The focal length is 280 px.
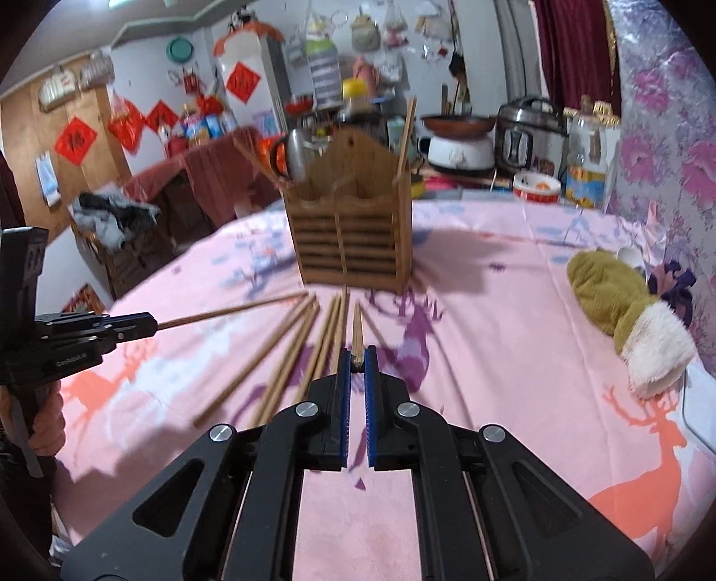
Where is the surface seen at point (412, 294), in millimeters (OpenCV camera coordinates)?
(64, 10, 322)

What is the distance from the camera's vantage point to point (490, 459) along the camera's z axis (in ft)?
0.17

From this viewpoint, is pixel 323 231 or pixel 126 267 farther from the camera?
pixel 126 267

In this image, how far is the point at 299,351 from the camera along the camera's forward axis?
0.27 metres

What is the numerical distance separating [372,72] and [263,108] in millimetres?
1011

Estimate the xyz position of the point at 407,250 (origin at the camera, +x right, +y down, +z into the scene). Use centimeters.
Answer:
(6.0, -4.4, 33.2)

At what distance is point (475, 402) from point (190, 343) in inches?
12.53

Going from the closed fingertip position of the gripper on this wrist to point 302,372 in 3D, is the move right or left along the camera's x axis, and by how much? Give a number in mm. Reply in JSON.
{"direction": "left", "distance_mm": 54}

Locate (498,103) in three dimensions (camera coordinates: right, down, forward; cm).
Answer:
(105.5, -138.3, 154.3)

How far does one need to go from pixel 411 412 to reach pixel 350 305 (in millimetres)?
251

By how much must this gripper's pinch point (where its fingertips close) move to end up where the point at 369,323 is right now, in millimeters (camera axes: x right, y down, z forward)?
(10, 3, 163)

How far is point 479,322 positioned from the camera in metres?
0.26

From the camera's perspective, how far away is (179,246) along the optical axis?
203.2 cm

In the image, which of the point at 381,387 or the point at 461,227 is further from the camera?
the point at 461,227

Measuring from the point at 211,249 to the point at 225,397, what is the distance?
17.10 inches

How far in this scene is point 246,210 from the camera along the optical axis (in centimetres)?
197.8

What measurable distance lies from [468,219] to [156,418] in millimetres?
552

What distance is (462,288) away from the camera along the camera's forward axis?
312 mm

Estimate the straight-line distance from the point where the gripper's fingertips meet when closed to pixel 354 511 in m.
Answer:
0.11

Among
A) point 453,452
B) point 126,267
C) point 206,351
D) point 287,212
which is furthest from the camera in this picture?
point 126,267

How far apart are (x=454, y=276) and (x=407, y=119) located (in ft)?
0.66

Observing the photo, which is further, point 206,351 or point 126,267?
point 126,267

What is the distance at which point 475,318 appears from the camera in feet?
0.88

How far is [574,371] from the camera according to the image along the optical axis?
185 mm

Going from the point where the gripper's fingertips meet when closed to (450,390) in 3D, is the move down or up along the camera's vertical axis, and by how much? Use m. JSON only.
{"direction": "down", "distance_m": 0.047}

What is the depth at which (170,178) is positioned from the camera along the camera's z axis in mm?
1358

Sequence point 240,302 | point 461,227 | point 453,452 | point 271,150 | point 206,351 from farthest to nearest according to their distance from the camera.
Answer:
point 271,150, point 461,227, point 240,302, point 206,351, point 453,452
